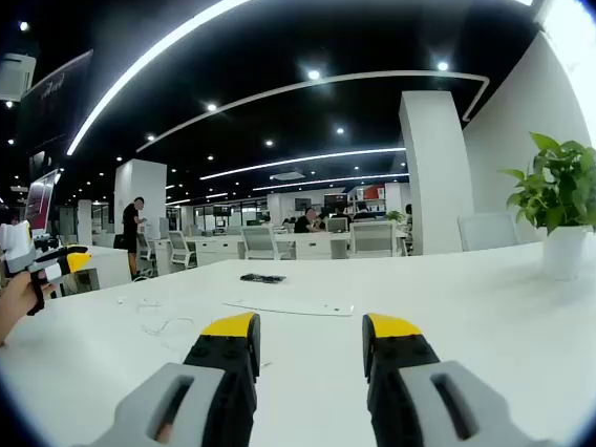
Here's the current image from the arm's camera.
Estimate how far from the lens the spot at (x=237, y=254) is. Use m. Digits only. 2.72
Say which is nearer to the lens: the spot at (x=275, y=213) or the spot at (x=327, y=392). spot at (x=327, y=392)
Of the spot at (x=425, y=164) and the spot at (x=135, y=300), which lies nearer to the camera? spot at (x=135, y=300)
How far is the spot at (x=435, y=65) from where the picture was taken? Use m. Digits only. 1.86
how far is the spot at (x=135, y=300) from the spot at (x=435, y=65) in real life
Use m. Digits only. 3.41
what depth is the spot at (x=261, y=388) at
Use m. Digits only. 0.20
